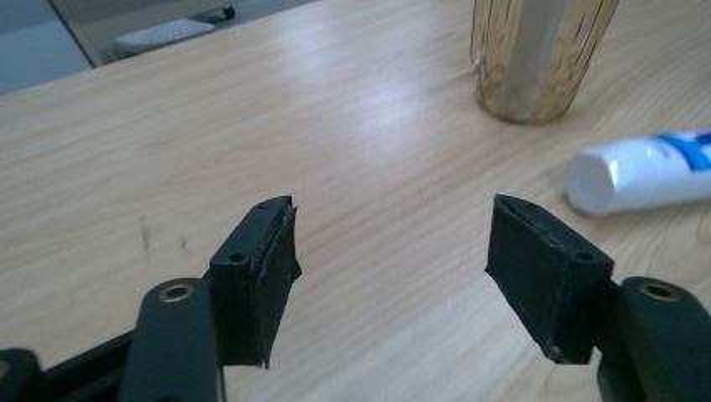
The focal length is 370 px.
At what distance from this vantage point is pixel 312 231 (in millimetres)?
218

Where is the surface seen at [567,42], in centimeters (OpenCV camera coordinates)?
(13.0, -9.8, 22.2)

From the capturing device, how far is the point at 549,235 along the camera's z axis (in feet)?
0.26

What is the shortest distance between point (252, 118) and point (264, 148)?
0.145ft

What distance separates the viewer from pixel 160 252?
0.710ft

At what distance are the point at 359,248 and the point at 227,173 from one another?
0.383 feet

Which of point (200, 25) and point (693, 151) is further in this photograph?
point (200, 25)

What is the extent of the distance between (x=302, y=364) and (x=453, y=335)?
7.1 centimetres

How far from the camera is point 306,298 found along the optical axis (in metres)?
0.19

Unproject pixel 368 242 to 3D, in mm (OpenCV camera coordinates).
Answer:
(7, 23, 210)

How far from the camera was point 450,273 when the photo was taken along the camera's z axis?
7.58 inches

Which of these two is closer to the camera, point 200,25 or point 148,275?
point 148,275

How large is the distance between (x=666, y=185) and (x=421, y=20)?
12.11 inches

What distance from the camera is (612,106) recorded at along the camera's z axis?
10.96 inches

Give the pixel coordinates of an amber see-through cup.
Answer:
(535,54)

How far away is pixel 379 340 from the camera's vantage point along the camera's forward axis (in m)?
0.17

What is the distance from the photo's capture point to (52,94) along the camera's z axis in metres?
0.36

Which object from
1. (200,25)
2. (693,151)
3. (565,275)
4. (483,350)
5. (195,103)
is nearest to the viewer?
(565,275)
